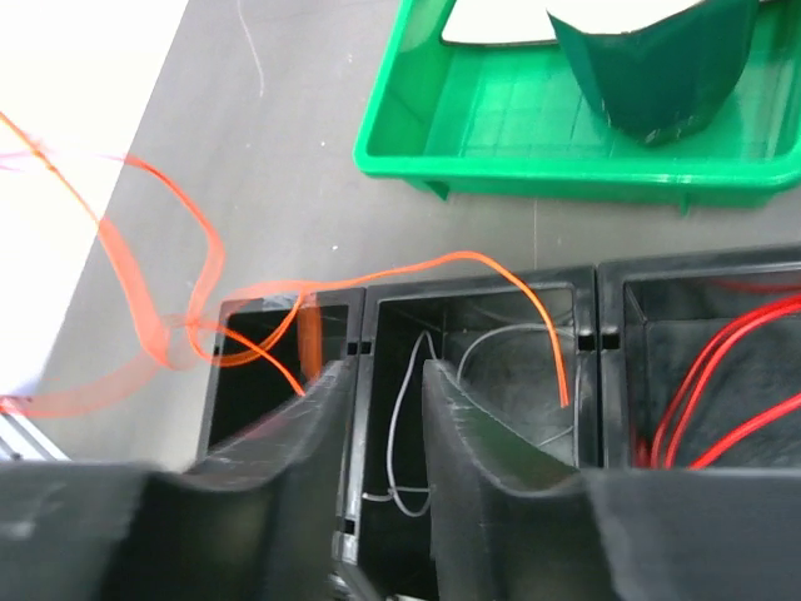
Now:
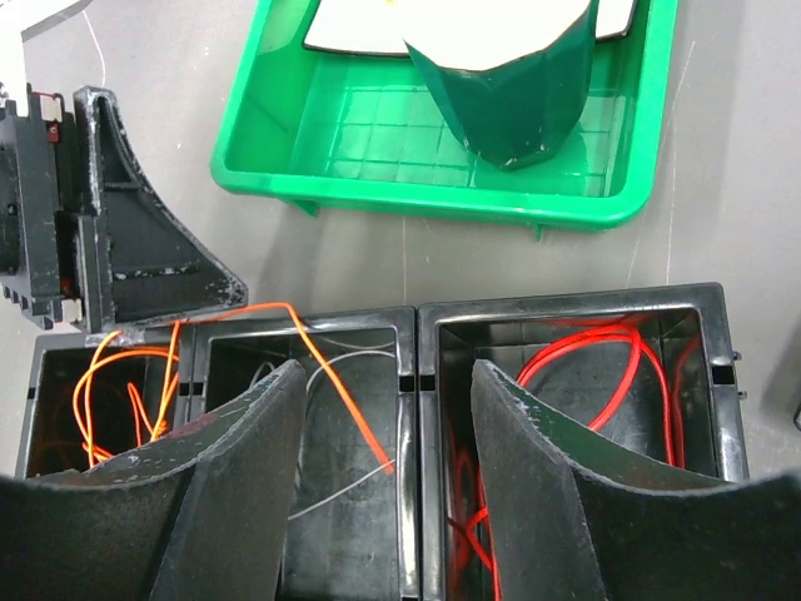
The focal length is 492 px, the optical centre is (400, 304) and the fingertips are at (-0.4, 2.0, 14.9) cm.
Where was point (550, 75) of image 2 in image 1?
[706, 33]
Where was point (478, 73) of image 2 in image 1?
[626, 36]
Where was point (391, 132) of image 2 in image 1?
[524, 118]
